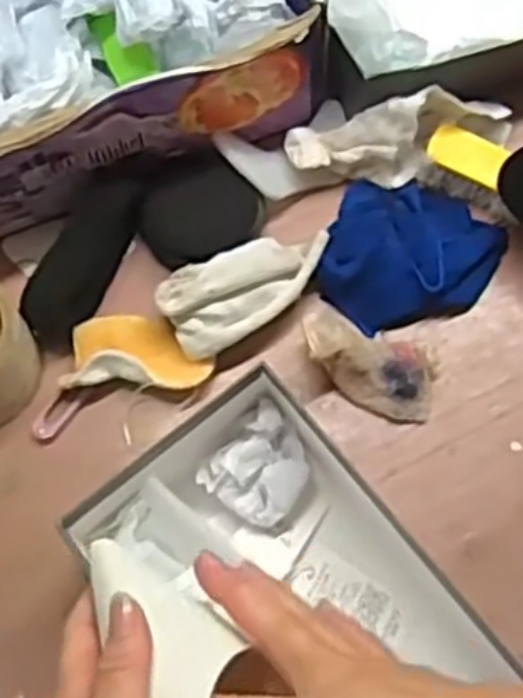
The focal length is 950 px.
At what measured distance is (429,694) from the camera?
0.41 metres

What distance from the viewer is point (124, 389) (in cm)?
70.6

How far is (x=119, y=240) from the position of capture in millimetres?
719

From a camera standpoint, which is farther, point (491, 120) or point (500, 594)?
point (491, 120)

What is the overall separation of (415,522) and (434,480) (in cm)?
3.2

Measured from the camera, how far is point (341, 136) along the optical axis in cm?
72.6

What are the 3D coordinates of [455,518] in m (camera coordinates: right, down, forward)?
(0.135, 0.115, 0.671)

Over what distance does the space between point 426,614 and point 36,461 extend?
0.937 feet

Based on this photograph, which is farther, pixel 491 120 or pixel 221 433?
pixel 491 120

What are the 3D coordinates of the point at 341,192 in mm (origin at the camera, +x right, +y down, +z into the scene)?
(64, -126, 751)

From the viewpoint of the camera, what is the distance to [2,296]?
0.66 metres

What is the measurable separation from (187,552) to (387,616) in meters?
0.14

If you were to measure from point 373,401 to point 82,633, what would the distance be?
30.4cm

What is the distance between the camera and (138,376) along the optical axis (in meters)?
0.69

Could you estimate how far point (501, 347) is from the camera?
717 mm

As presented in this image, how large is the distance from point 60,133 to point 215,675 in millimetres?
378

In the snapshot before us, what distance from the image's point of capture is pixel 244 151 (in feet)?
2.42

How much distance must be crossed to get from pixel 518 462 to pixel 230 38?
1.200 ft

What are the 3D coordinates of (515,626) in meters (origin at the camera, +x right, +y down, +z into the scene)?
(0.167, 0.179, 0.644)

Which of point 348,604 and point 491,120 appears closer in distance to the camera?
point 348,604

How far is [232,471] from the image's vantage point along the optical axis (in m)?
0.65
